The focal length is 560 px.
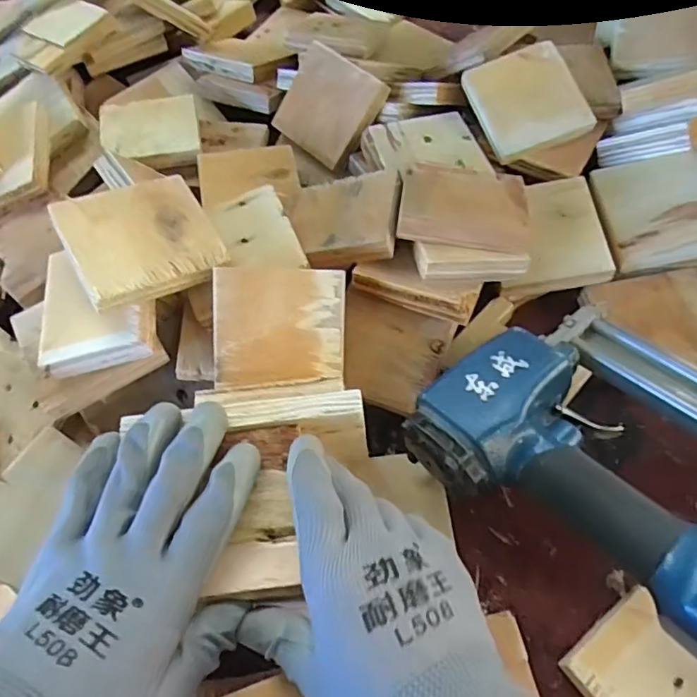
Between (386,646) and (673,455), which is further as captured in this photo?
(673,455)

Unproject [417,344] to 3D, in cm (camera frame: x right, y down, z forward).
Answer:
(4.9, -0.3, 39.6)

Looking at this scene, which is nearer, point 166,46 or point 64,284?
point 64,284

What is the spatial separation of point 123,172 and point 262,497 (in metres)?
0.283

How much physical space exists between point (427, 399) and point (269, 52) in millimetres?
461

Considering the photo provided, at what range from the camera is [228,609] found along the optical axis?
0.280m

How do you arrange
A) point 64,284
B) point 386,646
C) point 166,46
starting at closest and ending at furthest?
point 386,646, point 64,284, point 166,46

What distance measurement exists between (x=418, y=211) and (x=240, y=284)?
5.13 inches

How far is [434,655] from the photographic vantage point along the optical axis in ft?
0.727

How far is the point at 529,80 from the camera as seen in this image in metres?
0.462

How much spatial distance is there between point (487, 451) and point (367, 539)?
96 millimetres

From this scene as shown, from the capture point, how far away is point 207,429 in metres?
0.304

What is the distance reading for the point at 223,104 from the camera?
0.570m

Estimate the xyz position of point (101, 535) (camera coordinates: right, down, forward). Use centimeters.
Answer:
(-12.1, 9.1, 27.1)

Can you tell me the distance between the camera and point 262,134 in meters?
0.537

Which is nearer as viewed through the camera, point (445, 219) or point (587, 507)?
point (587, 507)

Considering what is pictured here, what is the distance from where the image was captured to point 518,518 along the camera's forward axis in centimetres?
37.4

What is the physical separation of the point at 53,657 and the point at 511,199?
37.1 cm

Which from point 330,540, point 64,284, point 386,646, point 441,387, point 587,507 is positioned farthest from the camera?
point 64,284

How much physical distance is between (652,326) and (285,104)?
1.240 feet

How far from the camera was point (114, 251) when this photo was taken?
0.346m

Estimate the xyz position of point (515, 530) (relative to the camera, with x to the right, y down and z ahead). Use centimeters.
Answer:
(11.1, 12.1, 37.0)

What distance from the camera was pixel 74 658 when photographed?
0.227 meters
